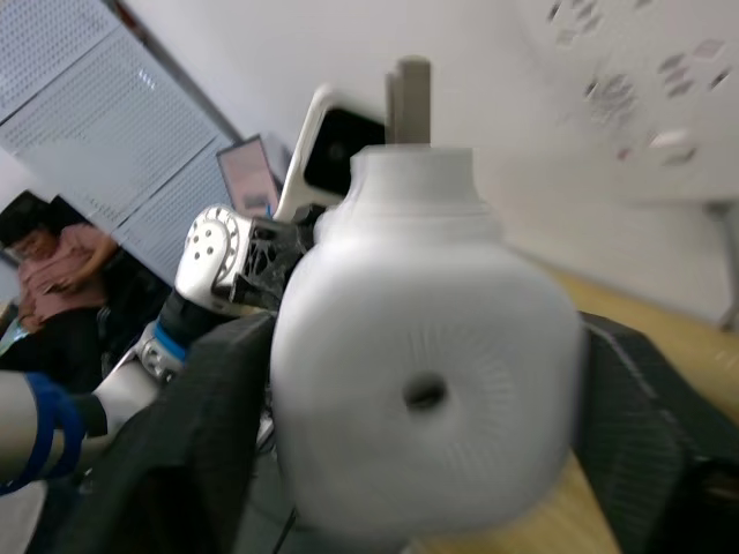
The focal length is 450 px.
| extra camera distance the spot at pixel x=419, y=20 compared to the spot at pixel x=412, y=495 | 324 millimetres. |
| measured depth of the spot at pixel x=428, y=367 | 81 millimetres. |
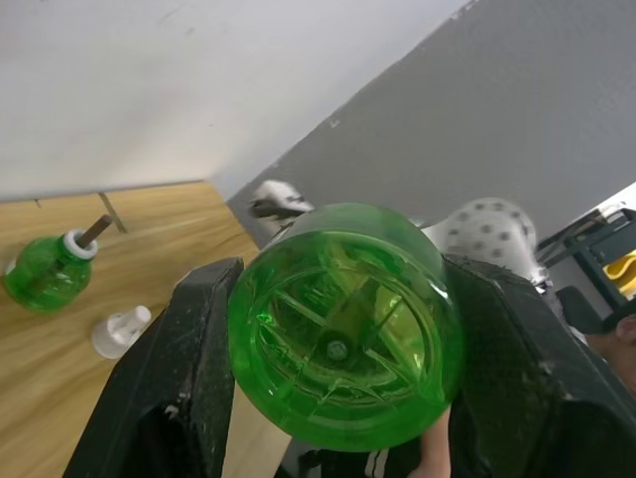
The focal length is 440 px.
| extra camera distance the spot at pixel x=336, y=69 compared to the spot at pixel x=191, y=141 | 87 millimetres. |
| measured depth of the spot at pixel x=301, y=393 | 87 millimetres. |
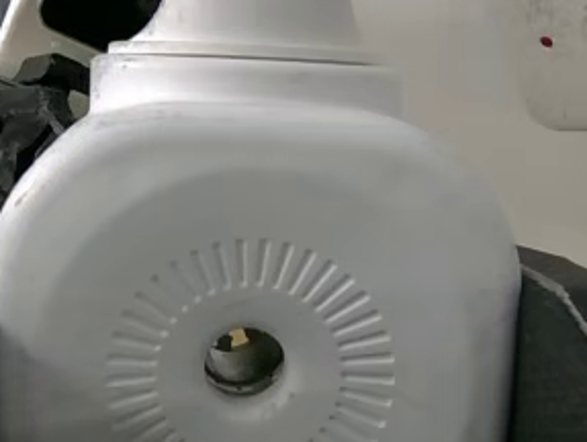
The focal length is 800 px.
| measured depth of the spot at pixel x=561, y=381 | 82 millimetres. |
